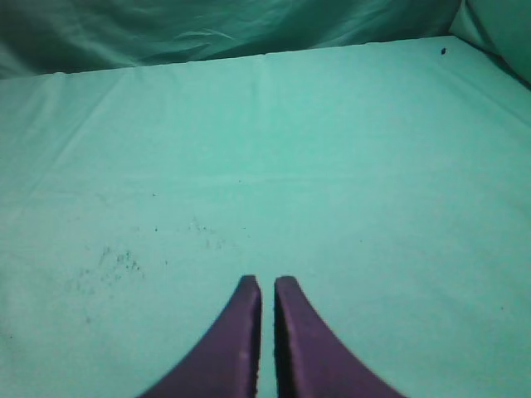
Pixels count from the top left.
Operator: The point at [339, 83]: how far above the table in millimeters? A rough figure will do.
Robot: 0
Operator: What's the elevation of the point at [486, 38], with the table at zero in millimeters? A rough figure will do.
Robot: 21
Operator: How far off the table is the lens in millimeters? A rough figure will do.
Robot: 235
